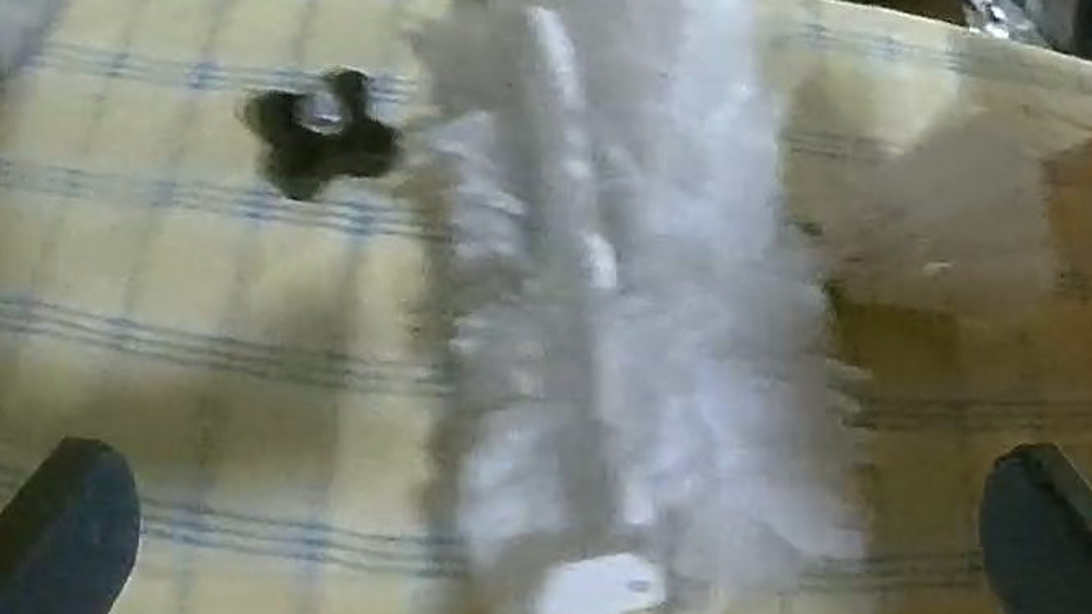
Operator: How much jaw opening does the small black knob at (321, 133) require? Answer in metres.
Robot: 0.034 m
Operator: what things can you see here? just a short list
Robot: checked cloth, black knob-like thing, crinkly whitish plastic-looking thing, gripper fingers
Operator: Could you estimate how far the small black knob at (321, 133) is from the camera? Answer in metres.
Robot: 0.277 m
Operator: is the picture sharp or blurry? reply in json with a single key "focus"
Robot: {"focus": "blurry"}
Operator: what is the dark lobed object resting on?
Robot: it's resting on a pale yellow cloth with blue checked lines.
